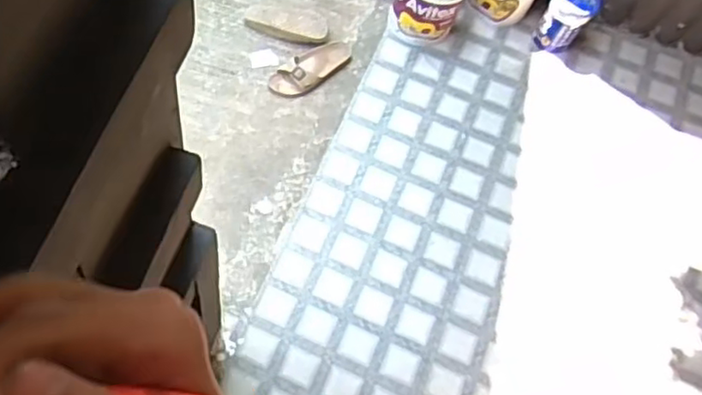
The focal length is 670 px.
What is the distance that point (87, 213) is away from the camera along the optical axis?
0.429m

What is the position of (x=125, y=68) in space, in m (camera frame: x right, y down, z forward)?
(-0.146, -0.084, 0.419)

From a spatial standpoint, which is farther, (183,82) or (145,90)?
(183,82)

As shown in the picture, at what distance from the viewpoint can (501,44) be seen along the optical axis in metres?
1.987

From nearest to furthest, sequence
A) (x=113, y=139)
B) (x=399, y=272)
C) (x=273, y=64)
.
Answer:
(x=113, y=139) → (x=399, y=272) → (x=273, y=64)

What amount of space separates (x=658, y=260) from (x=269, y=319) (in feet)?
3.380

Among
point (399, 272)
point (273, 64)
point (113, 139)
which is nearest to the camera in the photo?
point (113, 139)

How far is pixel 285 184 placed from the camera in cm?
168.5

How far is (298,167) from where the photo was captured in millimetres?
1716

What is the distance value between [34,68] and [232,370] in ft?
3.913

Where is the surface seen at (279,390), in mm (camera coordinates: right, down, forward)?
(-157, 419, 1457)

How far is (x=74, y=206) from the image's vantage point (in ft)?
1.314

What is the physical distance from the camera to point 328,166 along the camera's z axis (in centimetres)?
172.5

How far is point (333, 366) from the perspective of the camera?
1.502 meters

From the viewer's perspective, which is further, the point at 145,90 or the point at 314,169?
the point at 314,169

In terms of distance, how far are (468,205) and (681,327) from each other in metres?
0.590

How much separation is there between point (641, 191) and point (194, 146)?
122.1 cm

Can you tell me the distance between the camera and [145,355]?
0.663 feet

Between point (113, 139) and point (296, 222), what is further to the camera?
point (296, 222)

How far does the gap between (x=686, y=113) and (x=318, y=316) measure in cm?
118.1

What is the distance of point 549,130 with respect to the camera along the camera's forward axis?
1.966 m

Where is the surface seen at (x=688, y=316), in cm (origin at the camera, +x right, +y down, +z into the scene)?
(80.1, 28.7, 177.6)

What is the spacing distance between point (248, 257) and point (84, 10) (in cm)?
123.0
